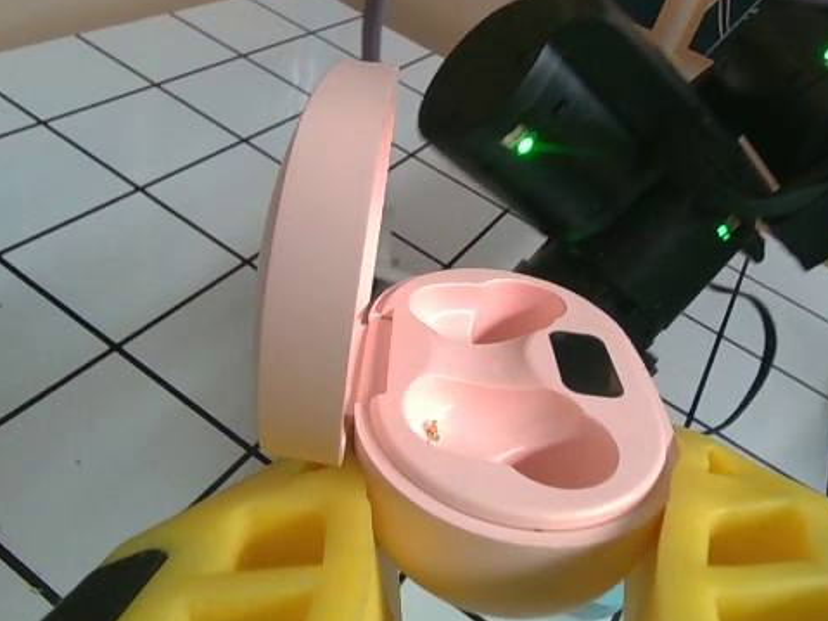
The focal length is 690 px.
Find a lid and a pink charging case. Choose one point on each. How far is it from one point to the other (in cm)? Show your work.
Lid: at (329, 191), depth ~ 7.3 cm
Pink charging case: at (517, 488), depth ~ 7.0 cm
Offset across the image ~ 3.6 cm
Depth offset = 7.3 - 7.0 = 0.3 cm
Distance = sqrt(offset across the image**2 + depth offset**2) = sqrt(3.6**2 + 0.3**2) = 3.6 cm
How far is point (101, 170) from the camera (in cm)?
47.8
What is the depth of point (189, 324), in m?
0.40
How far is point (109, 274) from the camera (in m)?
0.41
